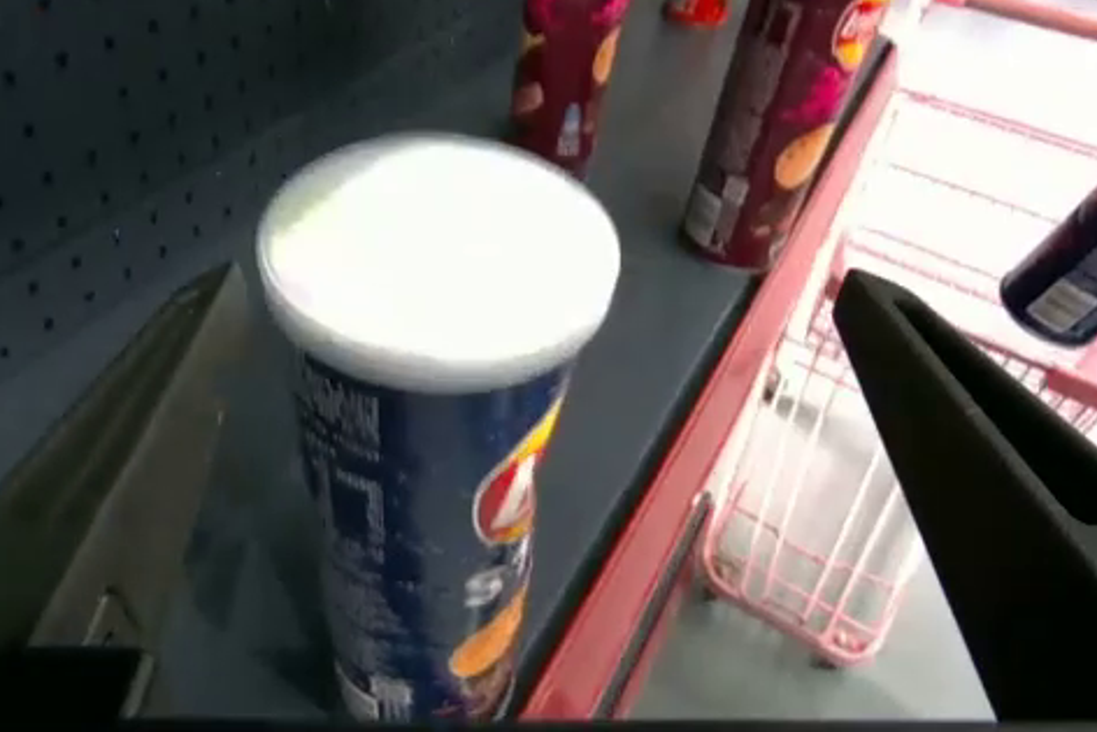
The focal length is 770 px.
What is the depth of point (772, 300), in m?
0.484
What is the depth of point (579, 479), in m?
0.367
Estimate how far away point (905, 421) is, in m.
0.105
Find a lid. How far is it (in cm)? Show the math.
Position in the image: (440, 245)
Endpoints: (261, 263), (619, 263)
Apparent size = 619 - 261 = 358 px
Actual size ~ 6.9 cm
Distance from the camera = focal length * actual size / apparent size = 770 * 6.9 / 358 = 14.8 cm
